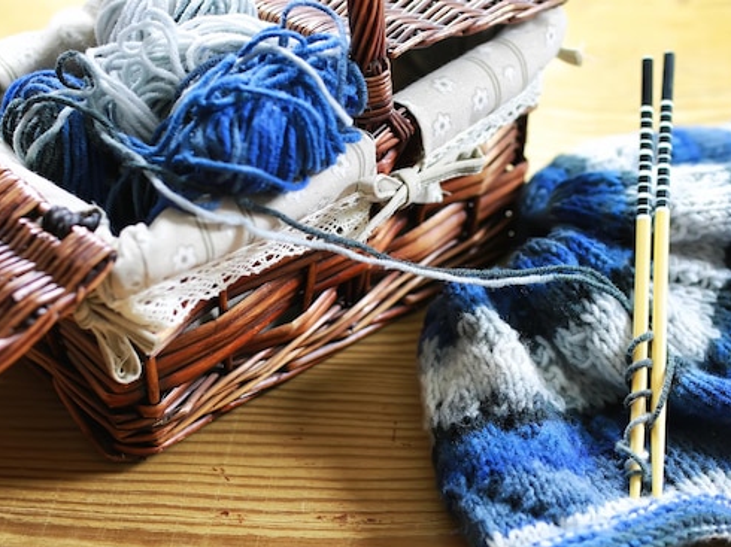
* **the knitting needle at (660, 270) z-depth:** 78.6 cm
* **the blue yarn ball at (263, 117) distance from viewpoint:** 69.8 cm
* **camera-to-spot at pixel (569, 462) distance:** 76.0 cm
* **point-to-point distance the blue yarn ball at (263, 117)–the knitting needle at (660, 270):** 22.2 cm
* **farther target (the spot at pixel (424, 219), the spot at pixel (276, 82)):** The spot at pixel (424, 219)
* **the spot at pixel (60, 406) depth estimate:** 81.0 cm
